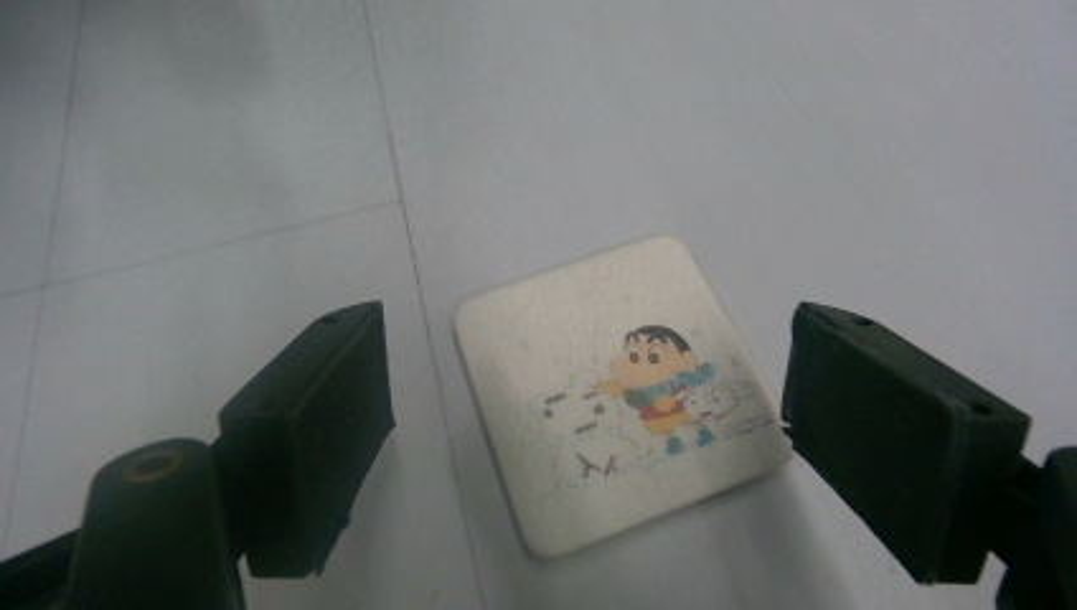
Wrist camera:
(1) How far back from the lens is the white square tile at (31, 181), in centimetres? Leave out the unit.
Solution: 15.1
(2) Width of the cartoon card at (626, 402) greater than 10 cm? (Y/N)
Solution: N
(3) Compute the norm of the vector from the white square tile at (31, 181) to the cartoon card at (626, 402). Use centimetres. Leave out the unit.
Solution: 17.1
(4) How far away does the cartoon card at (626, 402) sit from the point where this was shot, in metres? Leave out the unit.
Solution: 0.113
